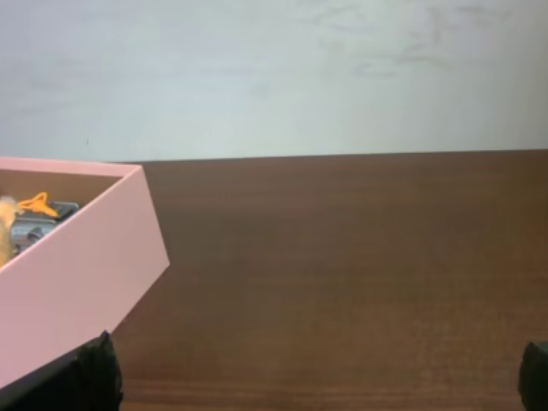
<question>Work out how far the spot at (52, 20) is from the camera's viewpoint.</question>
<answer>around 57.3 centimeters</answer>
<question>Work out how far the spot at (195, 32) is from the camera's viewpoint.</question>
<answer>around 55.5 centimeters</answer>
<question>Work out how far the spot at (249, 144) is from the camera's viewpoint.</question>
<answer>around 62.4 centimeters</answer>
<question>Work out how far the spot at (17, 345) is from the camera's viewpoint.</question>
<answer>around 27.0 centimeters</answer>
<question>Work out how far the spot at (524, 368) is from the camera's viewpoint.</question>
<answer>around 8.9 centimeters</answer>
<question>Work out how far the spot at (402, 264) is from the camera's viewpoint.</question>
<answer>around 38.2 centimeters</answer>
